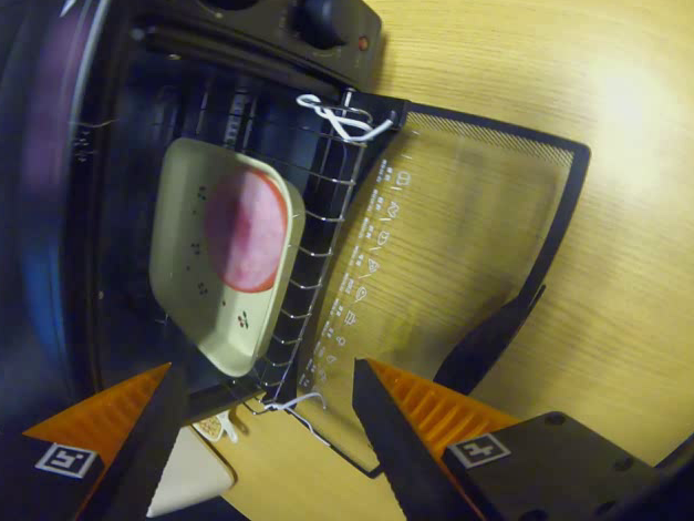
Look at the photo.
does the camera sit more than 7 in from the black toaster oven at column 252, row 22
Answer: No.
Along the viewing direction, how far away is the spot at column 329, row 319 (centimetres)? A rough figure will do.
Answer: The depth is 28 cm.
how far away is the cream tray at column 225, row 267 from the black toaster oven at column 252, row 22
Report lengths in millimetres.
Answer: I'd say 160 mm.
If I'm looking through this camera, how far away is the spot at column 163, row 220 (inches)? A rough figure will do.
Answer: Close to 9 in.
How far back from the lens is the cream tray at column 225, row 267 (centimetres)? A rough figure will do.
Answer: It's about 22 cm away.
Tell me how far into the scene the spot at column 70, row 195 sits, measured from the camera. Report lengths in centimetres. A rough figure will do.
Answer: It's 9 cm away.
